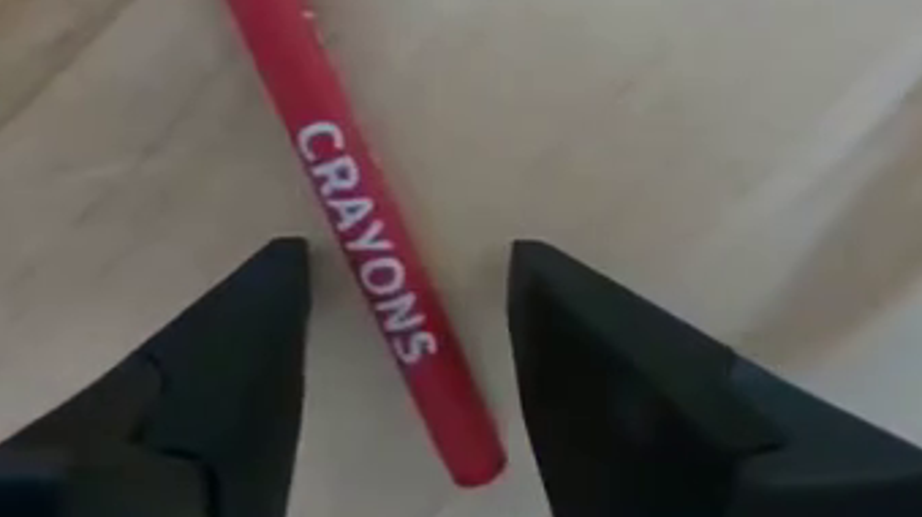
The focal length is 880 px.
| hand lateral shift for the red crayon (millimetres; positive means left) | 11 |
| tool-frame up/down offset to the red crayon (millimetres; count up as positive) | 21 |
